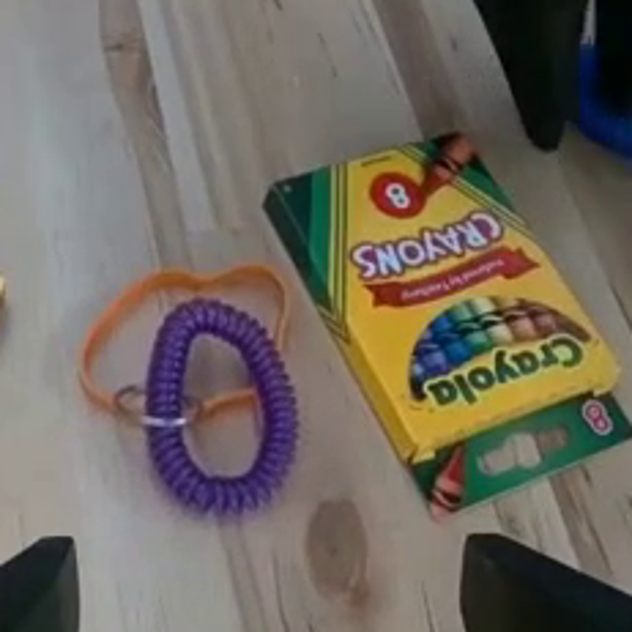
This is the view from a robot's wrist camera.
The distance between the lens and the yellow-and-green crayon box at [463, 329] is 25.8 cm.
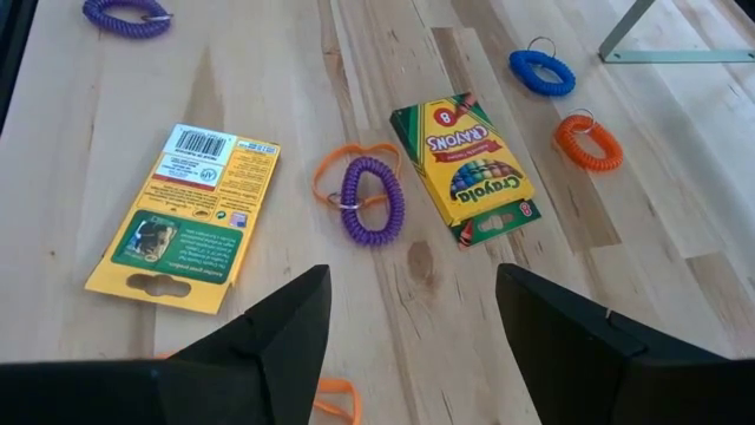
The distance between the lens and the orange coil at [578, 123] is 31.4 cm.
